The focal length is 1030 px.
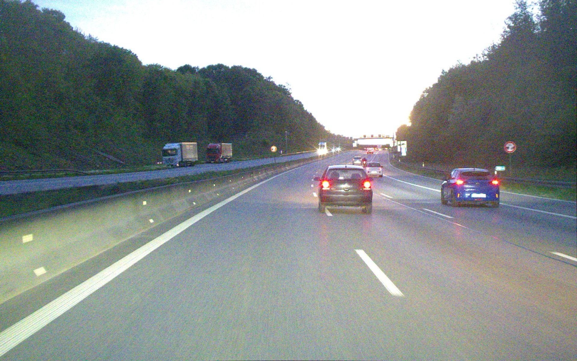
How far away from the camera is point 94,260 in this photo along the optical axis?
15258mm

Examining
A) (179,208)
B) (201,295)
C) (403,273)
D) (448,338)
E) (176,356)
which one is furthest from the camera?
(179,208)

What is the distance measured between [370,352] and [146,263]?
7410mm

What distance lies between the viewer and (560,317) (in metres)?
10.5

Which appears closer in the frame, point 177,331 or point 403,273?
point 177,331

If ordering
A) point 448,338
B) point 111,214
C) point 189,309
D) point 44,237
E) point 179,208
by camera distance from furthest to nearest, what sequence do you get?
point 179,208 → point 111,214 → point 44,237 → point 189,309 → point 448,338

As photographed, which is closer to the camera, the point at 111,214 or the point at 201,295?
the point at 201,295

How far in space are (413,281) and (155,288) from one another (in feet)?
11.3

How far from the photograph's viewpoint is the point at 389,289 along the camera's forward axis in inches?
497

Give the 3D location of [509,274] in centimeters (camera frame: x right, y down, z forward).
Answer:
(314, 137, 1454)

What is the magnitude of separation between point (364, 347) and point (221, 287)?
4.26 m

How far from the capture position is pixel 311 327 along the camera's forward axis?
973 centimetres

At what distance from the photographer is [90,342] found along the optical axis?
8.72 metres

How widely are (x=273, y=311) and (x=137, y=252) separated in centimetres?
688

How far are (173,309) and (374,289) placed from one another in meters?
2.93

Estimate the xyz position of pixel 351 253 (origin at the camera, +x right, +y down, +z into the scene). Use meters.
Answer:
(1.10, 1.29, 17.58)

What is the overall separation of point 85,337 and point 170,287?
3513 mm

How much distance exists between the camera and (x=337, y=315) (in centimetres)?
1041

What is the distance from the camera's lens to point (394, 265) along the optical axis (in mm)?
15549

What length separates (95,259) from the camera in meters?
15.4

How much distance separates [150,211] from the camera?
2242cm

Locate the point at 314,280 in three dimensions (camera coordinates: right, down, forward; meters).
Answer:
(0.37, 1.35, 13.56)

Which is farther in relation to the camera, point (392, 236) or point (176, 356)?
point (392, 236)
